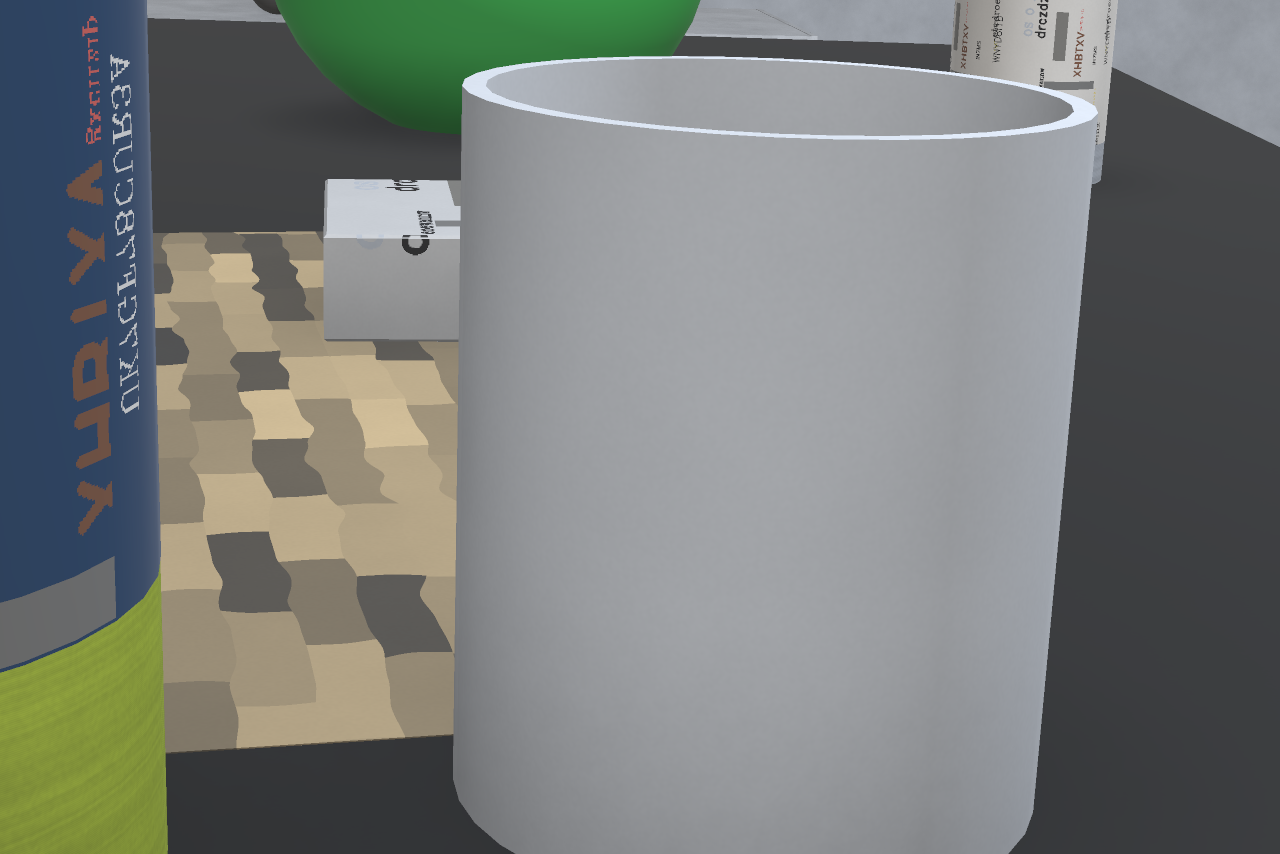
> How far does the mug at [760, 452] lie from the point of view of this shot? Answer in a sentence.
From the lens, the mug at [760, 452] is about 25.2 cm away.
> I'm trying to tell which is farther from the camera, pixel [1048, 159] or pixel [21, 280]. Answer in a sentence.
In terms of distance to the camera, between pixel [1048, 159] and pixel [21, 280] the larger belongs to pixel [1048, 159].
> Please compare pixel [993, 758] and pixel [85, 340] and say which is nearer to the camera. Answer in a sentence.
Of the two, pixel [993, 758] and pixel [85, 340], the one nearest the camera is pixel [85, 340].
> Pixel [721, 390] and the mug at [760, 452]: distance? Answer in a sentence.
Pixel [721, 390] and the mug at [760, 452] are 0.9 cm apart.
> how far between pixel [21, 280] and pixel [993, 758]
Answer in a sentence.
The Euclidean distance from pixel [21, 280] to pixel [993, 758] measures 13.4 cm.
